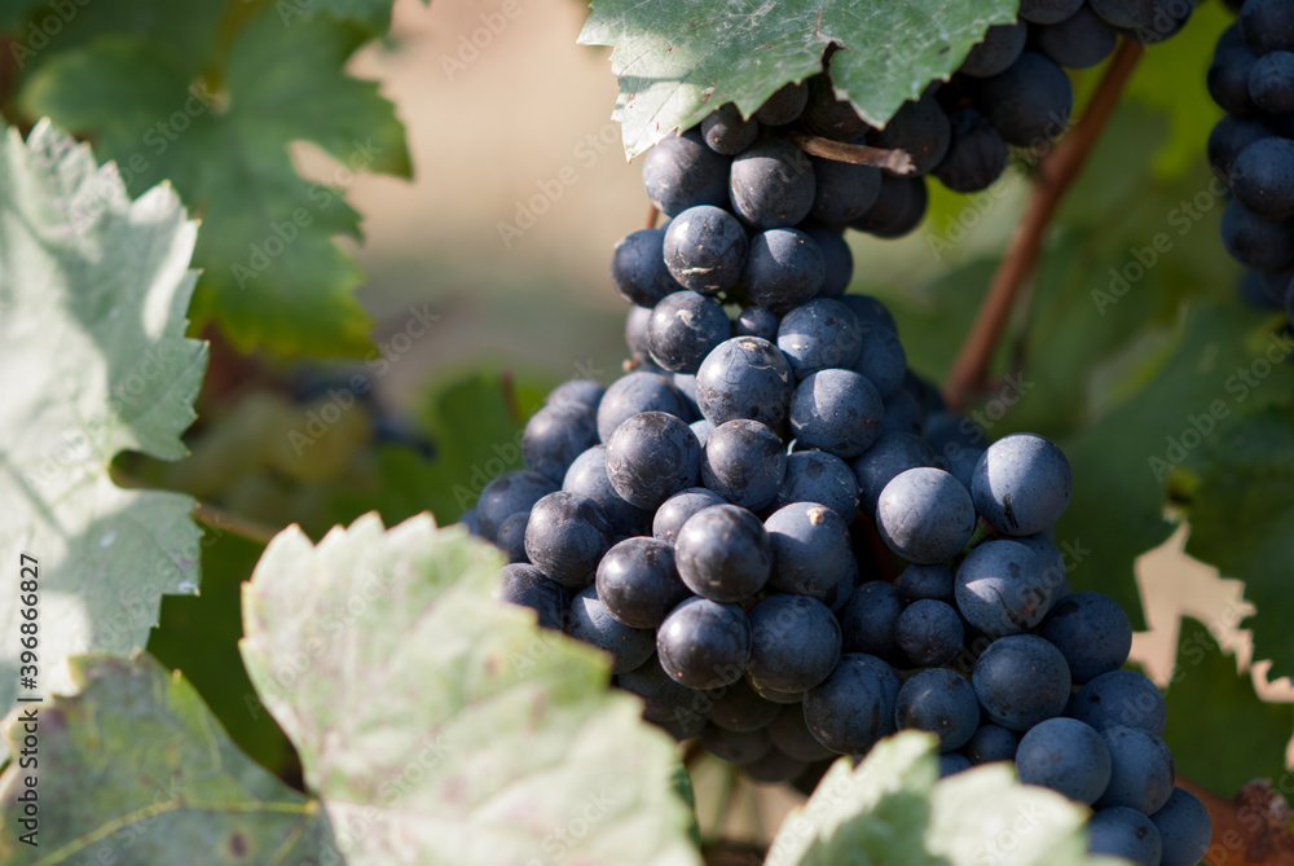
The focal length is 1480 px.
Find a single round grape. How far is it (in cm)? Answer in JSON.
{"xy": [1021, 484], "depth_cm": 18.6}
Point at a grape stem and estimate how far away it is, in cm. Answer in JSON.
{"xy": [1034, 231], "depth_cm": 26.3}
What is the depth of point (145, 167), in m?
0.256
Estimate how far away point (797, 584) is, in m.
0.183
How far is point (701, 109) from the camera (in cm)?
19.0
